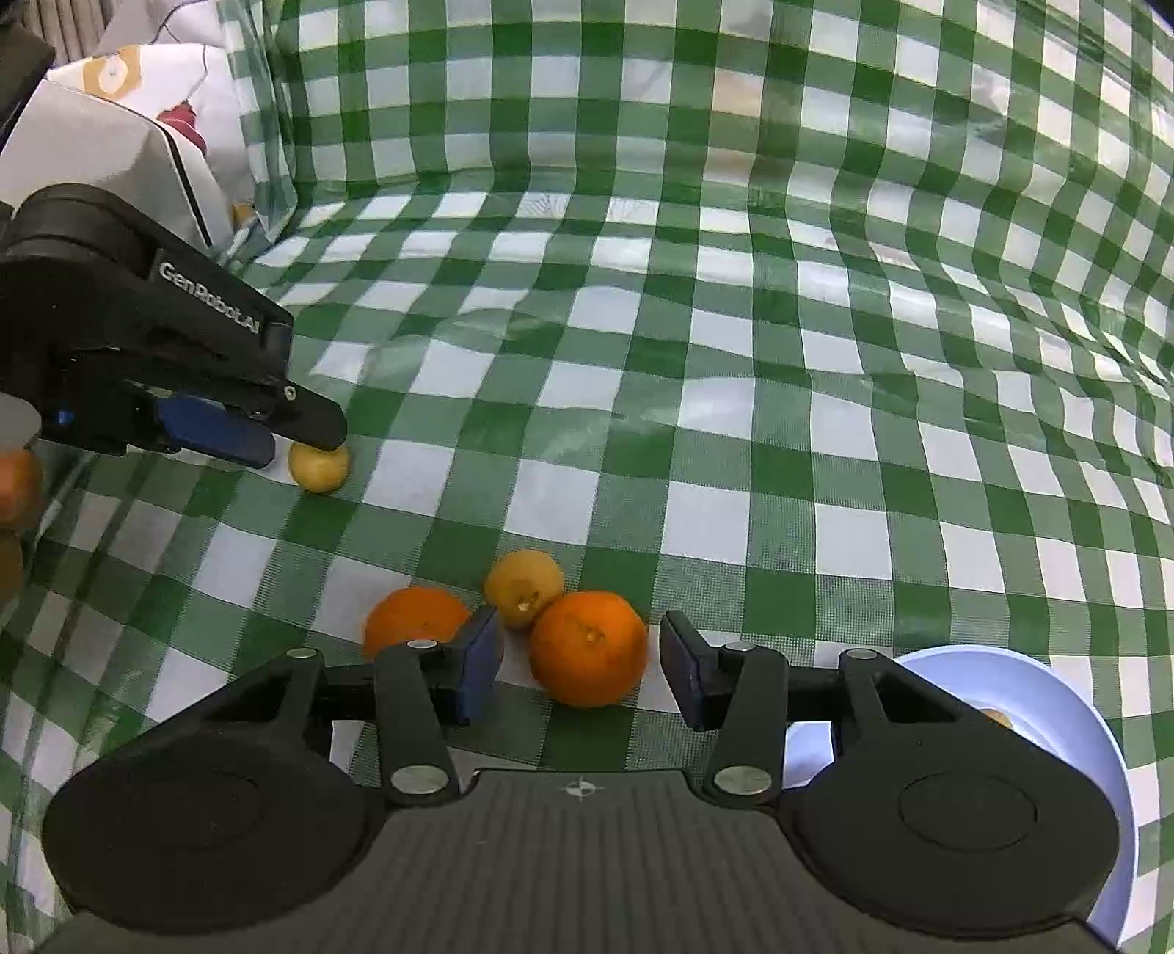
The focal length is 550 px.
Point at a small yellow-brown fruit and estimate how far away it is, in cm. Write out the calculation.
Pixel: (523, 581)
Edge pixels: (497, 560), (544, 608)
Apparent span = √((544 - 497)² + (608 - 560)²) = 67 px
True span ≈ 2.3 cm
Distance from the camera = focal length × true span / apparent span = 550 × 2.3 / 67 = 18.9 cm
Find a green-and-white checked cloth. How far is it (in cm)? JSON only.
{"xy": [780, 316], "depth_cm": 27.3}
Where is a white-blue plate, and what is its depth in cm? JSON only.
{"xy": [1033, 693], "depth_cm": 13.9}
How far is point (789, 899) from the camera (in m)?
0.039
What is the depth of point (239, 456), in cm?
18.9
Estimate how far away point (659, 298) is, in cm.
27.8
